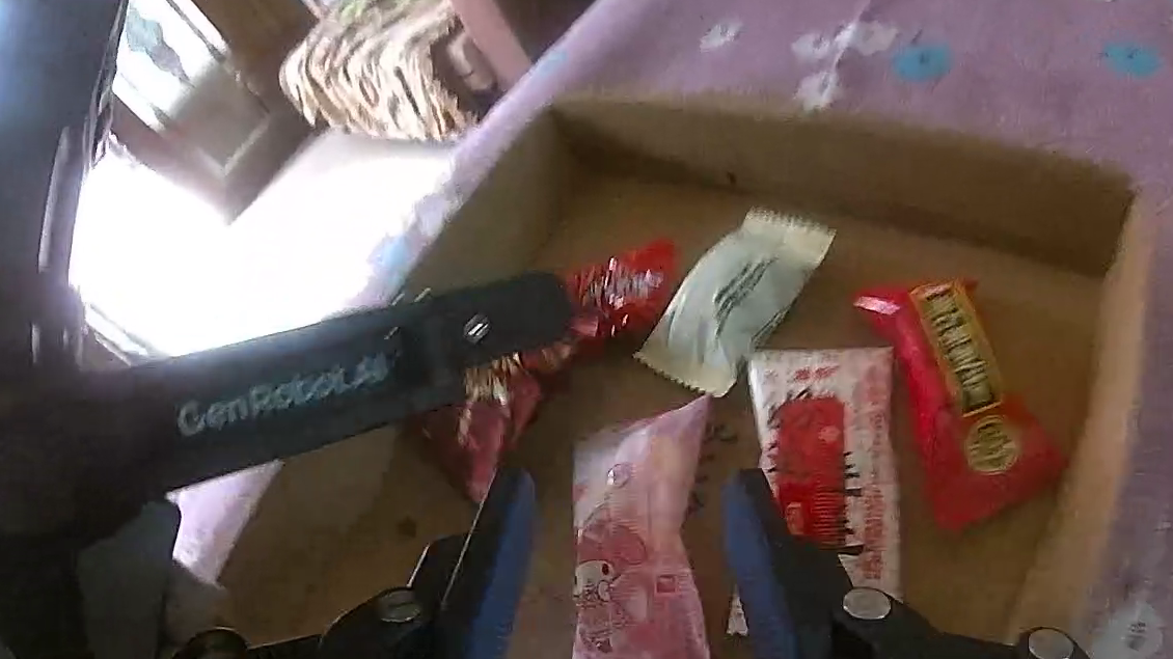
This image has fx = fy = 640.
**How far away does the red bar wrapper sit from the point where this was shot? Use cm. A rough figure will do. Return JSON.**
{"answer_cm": 13}

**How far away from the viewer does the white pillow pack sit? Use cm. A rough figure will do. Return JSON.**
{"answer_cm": 17}

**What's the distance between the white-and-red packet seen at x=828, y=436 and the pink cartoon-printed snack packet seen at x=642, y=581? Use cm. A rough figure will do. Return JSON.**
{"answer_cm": 5}

